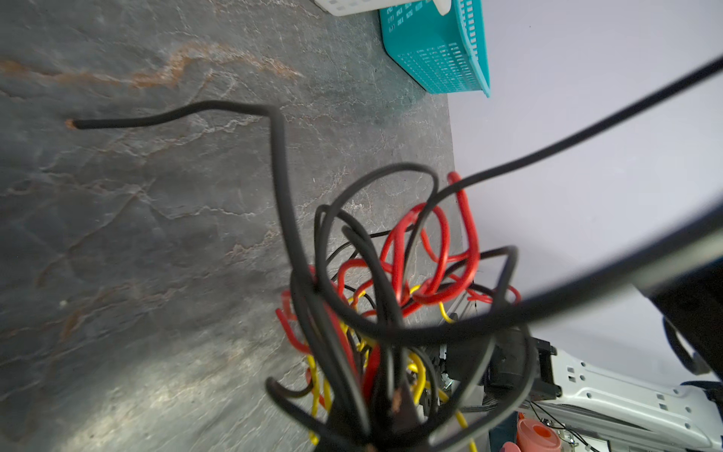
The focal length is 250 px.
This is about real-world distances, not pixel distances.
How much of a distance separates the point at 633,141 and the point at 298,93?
0.676 meters

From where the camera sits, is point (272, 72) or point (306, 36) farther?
point (306, 36)

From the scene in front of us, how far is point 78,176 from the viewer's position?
0.102 meters

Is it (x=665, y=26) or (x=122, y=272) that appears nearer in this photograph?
(x=122, y=272)

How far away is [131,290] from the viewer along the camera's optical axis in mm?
112

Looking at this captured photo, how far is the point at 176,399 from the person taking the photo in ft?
0.403

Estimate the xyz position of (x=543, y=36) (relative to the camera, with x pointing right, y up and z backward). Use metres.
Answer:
(0.400, 0.393, -0.572)

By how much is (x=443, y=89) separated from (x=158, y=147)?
44.9cm

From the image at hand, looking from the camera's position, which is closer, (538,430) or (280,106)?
(280,106)

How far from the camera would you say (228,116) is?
156 millimetres

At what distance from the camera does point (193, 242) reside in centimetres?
13.4

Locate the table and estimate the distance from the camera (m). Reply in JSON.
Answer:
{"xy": [156, 234], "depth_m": 0.122}

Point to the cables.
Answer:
(394, 274)

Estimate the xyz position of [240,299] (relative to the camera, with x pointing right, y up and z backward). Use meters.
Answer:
(-0.076, -0.043, -0.153)

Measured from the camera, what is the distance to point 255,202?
0.166 metres

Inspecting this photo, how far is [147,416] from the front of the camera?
0.113 m

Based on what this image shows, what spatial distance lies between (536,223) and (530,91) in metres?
0.290

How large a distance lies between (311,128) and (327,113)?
0.095 feet

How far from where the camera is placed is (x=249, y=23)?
173 millimetres
